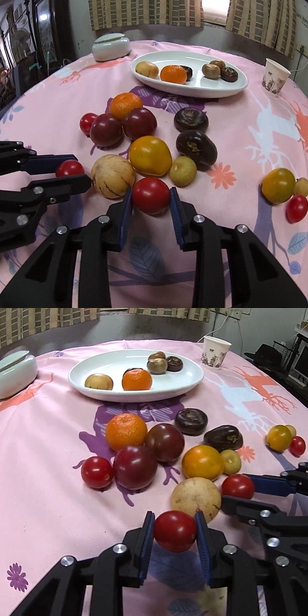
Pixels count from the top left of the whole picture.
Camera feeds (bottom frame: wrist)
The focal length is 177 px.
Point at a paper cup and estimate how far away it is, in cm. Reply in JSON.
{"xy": [215, 354], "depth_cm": 35.3}
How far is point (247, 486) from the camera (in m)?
0.150
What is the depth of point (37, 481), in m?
0.145
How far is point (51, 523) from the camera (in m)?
0.125
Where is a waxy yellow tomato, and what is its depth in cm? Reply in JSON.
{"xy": [203, 462], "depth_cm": 15.7}
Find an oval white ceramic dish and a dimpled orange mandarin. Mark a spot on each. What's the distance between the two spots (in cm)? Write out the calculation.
Oval white ceramic dish: pixel (191, 375), depth ≈ 31.7 cm
Dimpled orange mandarin: pixel (126, 431), depth ≈ 16.5 cm
Difference across the image ≈ 17.5 cm
Depth difference = 31.7 − 16.5 = 15.2 cm
Straight-line distance = √(difference across the image² + depth difference²) = √(17.5² + 15.2²) = 23.2 cm
